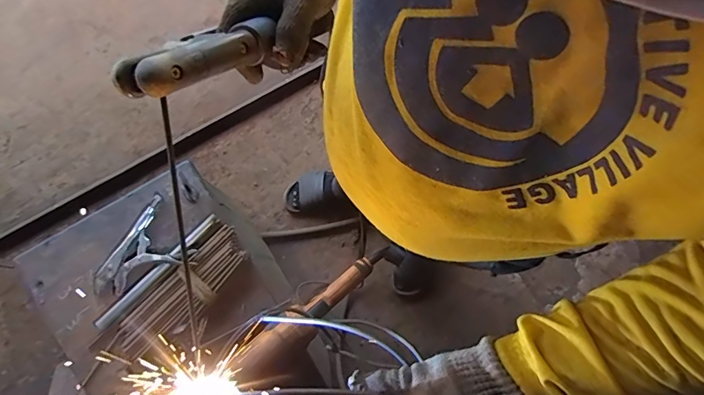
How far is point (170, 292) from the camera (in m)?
0.67
